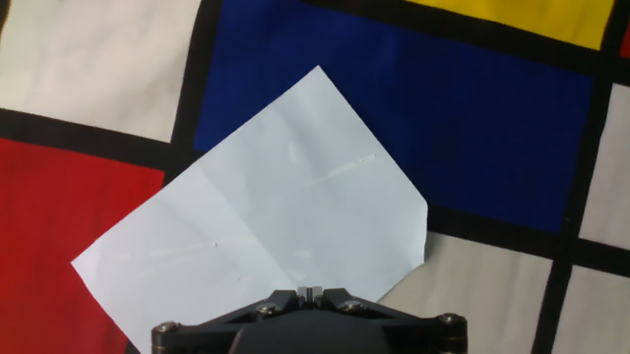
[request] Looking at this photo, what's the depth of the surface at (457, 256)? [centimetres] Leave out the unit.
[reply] 42.8
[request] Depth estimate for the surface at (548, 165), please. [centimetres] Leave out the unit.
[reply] 43.1
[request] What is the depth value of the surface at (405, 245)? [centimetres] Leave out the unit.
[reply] 42.4
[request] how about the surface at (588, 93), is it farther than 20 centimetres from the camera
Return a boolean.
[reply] True
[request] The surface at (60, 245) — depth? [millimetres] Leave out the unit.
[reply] 408
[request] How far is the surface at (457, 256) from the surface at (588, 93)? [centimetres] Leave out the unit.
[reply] 20.2
